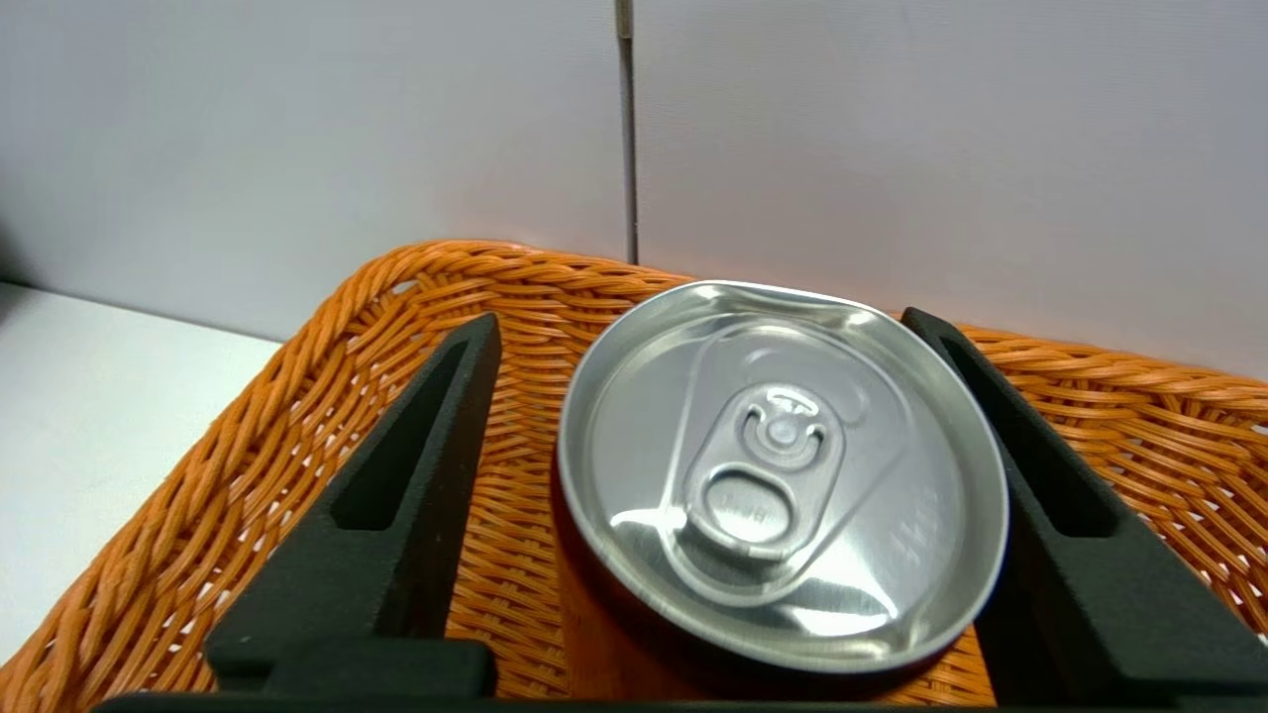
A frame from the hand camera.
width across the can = 5.4 cm
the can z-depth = 7.9 cm
